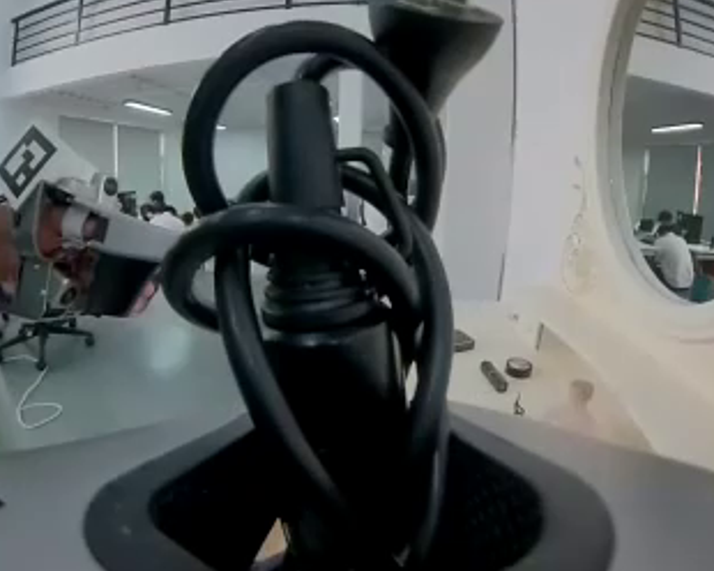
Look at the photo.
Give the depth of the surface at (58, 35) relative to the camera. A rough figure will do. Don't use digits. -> Three hundred four centimetres.
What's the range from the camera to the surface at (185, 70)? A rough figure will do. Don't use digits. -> Three hundred thirty-seven centimetres.
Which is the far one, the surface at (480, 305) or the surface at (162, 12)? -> The surface at (162, 12).
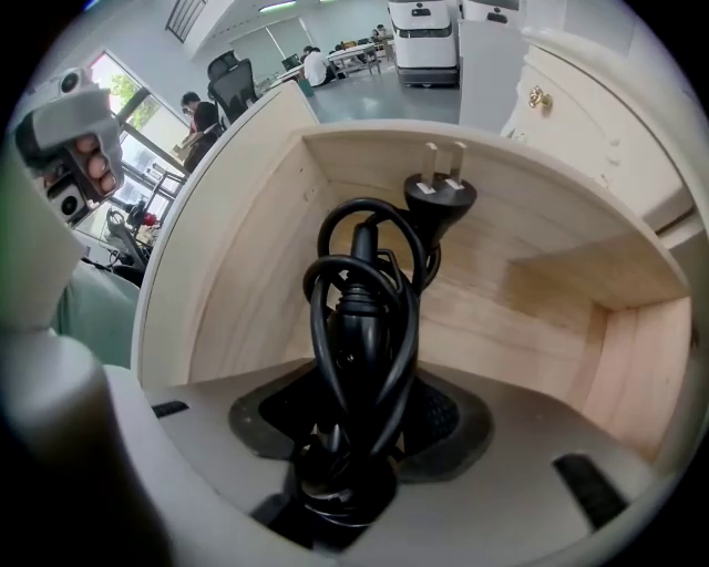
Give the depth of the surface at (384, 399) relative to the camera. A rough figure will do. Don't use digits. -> Seven centimetres.
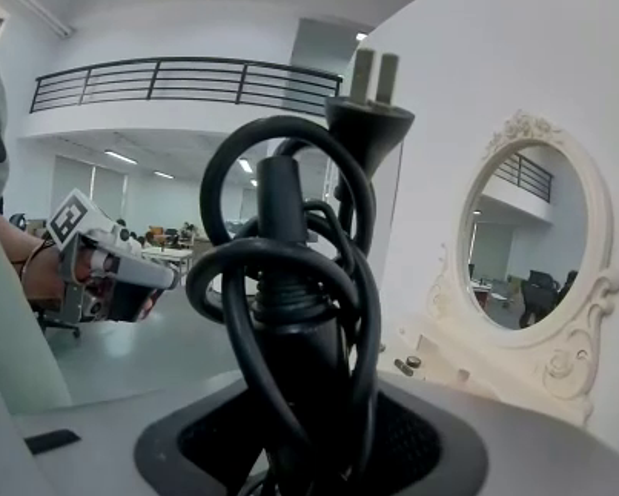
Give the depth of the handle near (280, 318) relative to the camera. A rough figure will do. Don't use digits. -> Eight centimetres.
